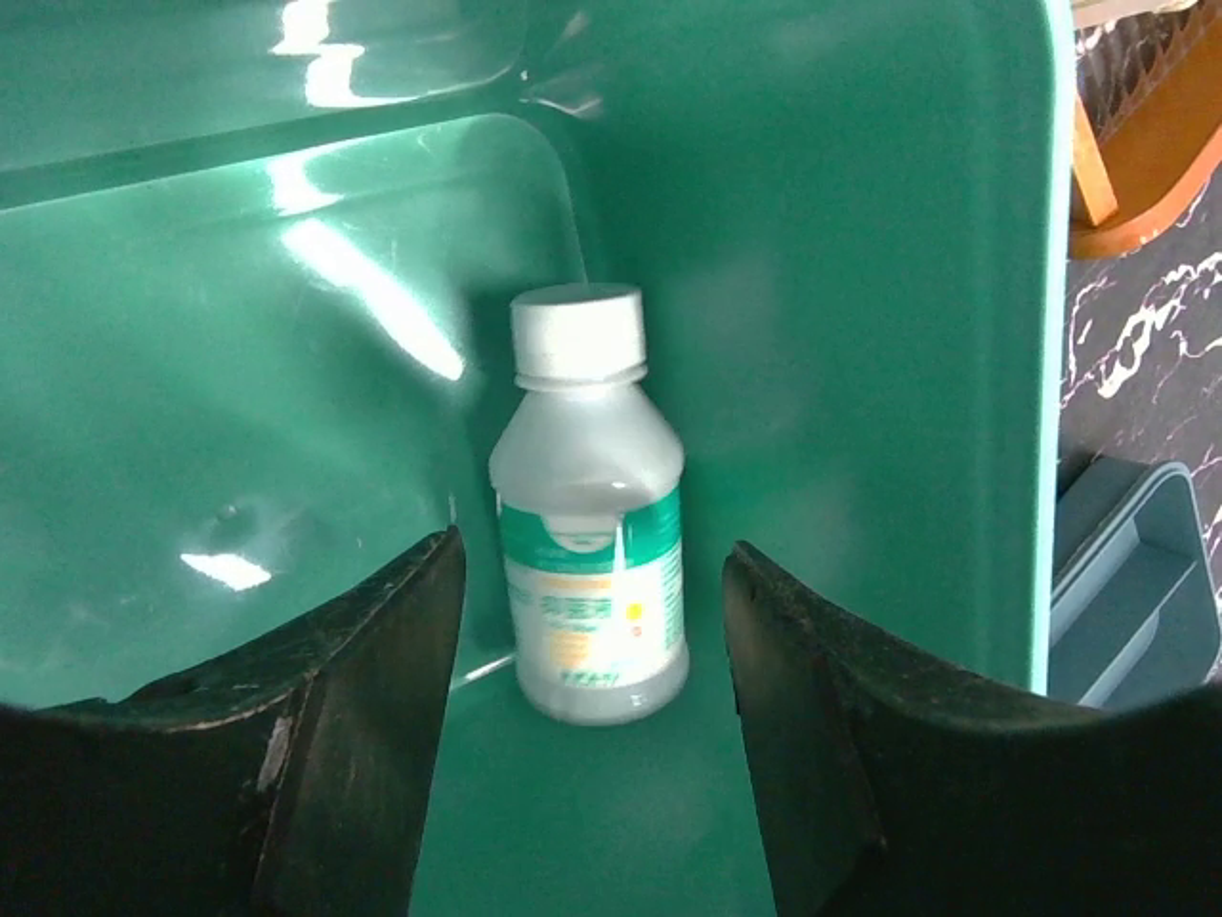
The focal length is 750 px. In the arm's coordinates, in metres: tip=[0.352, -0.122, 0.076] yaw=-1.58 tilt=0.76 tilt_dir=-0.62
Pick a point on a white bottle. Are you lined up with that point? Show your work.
White bottle: at (587, 459)
Going straight down, the gripper lands at: (536, 519)
Error right in the picture ≈ 0.012 m
Error up in the picture ≈ 0.013 m
Picture right, in the arm's axes = (cos(yaw), sin(yaw)) = (cos(-1.58), sin(-1.58)) = (-0.009, -1.000)
Picture up, in the arm's axes = (-sin(yaw), cos(yaw)) = (1.000, -0.009)
Move = error right × picture right + error up × picture up = 0.012 × (-0.009, -1.000) + 0.013 × (1.000, -0.009) = (0.013, -0.012) m
Target = tip + move = (0.352, -0.122) + (0.013, -0.012) = (0.365, -0.134) m
Length of the move = √(0.013² + (-0.012)²) = 0.018 m
Lined up (within 0.02 m)? 0.018 < 0.02, so yes
